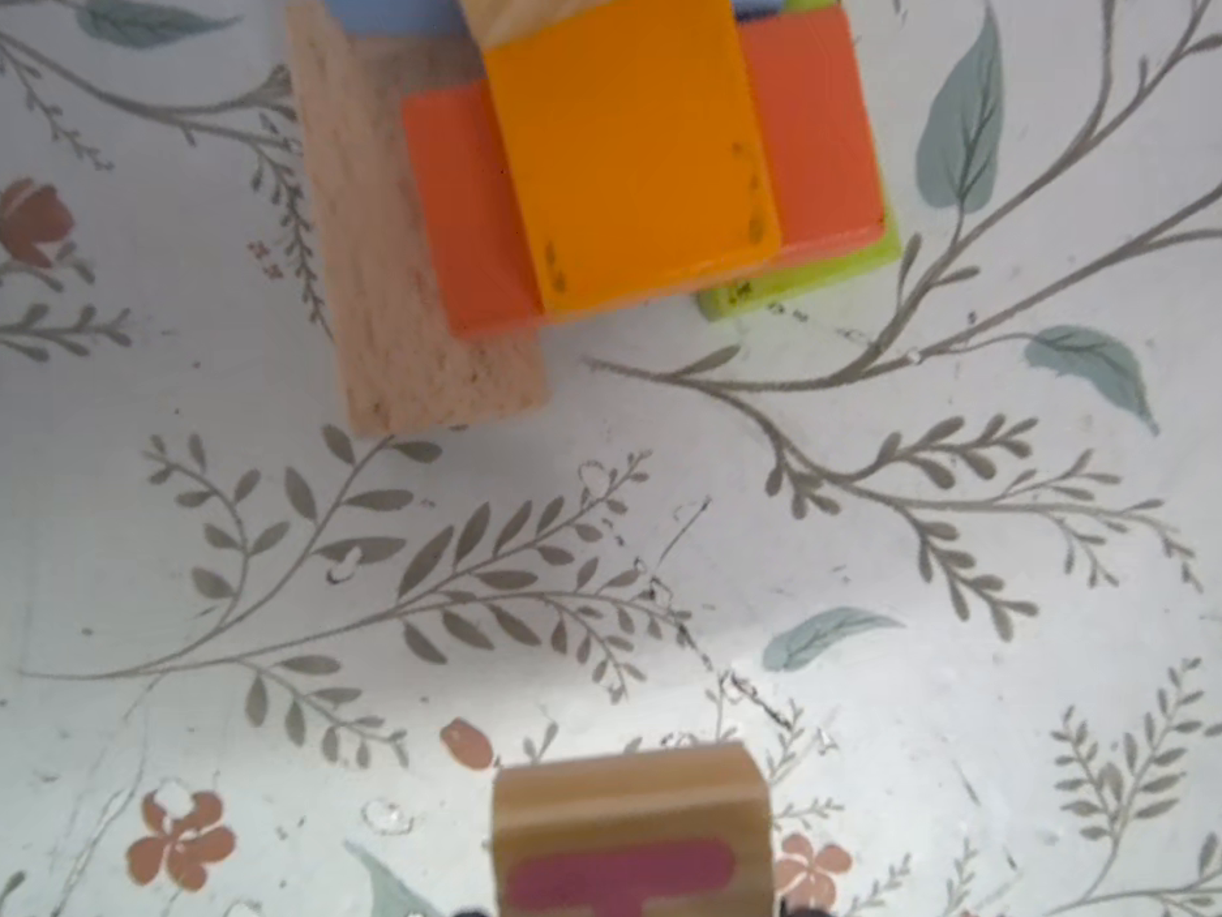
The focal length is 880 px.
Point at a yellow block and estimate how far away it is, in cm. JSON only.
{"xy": [621, 93], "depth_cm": 9.9}
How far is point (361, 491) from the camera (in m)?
0.143
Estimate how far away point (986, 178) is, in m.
0.150
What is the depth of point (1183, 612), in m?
0.158
